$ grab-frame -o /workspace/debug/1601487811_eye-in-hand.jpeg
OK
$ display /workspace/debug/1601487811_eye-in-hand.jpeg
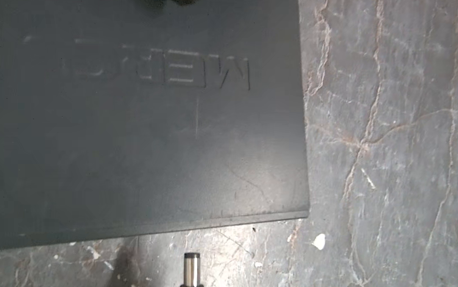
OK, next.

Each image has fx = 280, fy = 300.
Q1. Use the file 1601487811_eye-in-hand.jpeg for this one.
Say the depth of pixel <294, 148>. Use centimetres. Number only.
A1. 12.4

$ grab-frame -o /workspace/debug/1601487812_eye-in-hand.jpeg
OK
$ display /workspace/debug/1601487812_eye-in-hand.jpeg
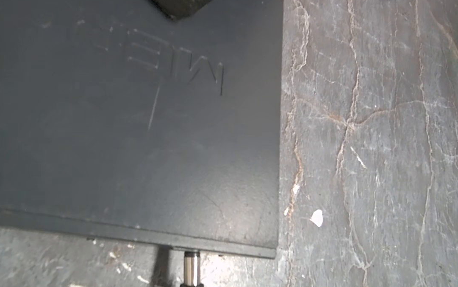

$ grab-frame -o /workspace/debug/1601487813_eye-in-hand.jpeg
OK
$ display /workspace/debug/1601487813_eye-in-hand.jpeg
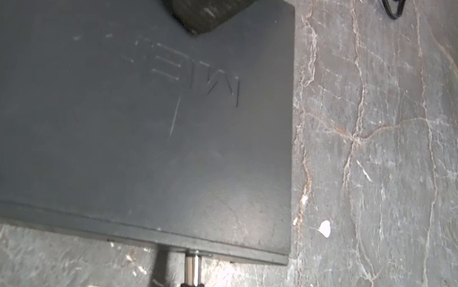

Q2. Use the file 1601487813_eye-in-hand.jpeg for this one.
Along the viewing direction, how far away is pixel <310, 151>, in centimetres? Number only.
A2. 15.2

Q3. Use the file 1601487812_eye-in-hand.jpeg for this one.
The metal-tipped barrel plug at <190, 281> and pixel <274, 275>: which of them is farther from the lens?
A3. pixel <274, 275>

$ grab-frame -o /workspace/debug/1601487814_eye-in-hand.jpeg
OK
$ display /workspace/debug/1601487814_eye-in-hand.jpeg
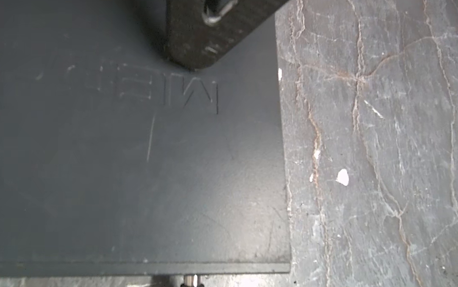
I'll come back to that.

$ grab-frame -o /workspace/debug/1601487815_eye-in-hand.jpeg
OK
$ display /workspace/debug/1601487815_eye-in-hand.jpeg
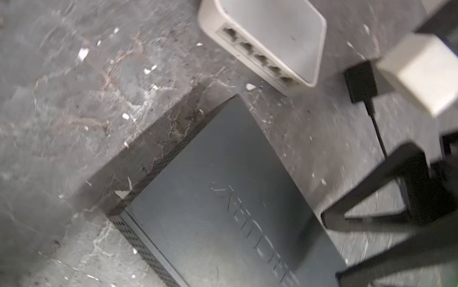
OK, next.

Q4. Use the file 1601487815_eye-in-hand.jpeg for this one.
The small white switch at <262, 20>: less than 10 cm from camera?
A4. no

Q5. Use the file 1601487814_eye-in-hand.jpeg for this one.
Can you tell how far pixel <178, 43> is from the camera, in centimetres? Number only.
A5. 9.3

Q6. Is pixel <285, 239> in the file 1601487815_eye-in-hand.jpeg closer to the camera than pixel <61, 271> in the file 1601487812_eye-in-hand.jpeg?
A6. no

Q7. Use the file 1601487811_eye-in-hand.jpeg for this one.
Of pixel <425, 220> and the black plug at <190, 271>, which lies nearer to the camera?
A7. black plug at <190, 271>

